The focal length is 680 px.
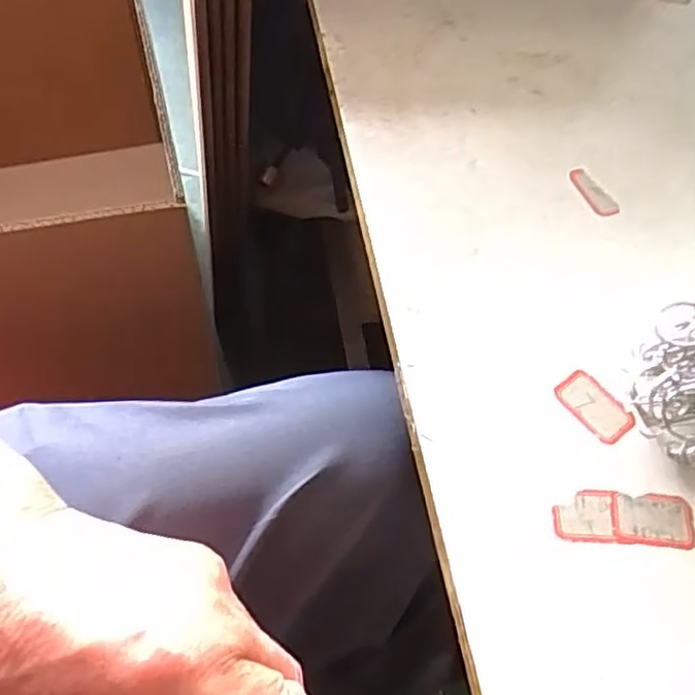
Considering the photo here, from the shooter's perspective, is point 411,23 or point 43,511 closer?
point 43,511

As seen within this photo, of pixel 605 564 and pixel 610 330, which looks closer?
pixel 605 564

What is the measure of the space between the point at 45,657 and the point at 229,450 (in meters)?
0.136

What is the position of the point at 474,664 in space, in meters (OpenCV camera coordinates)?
(0.050, 0.126, 0.270)

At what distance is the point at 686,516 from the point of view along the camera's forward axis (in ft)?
0.972

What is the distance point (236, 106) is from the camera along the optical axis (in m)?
0.841

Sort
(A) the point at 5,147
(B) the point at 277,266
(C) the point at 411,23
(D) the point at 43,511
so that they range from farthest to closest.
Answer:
(A) the point at 5,147, (B) the point at 277,266, (C) the point at 411,23, (D) the point at 43,511

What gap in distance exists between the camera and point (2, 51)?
97.4cm

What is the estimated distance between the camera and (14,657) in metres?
0.207

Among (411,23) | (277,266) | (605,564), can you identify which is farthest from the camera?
(277,266)

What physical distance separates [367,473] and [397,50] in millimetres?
272

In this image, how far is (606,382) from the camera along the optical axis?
1.065 ft

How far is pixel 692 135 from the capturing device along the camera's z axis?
16.23 inches

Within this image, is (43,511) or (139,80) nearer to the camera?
(43,511)

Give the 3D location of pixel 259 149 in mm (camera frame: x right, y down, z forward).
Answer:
(-123, -278, 954)

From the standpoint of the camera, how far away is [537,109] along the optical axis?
41.5 centimetres

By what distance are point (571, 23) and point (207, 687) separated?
1.435 feet

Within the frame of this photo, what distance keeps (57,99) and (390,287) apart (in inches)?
36.04

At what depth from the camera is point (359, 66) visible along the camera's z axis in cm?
42.4

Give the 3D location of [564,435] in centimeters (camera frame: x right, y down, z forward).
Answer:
(10.0, 4.1, 31.3)

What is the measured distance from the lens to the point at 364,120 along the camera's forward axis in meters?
0.403

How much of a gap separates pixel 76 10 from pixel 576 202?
791 mm

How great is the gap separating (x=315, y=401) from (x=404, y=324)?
61mm
